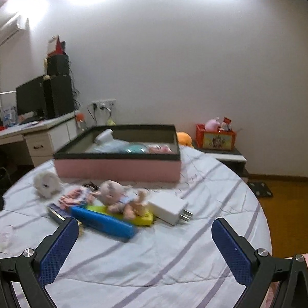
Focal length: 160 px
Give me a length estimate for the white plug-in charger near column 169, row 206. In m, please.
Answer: around 0.067 meters
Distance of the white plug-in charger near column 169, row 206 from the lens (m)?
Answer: around 0.214 meters
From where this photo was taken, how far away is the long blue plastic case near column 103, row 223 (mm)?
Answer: around 202 millimeters
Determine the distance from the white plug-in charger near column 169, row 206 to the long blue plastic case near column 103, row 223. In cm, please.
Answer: around 9.3 centimeters
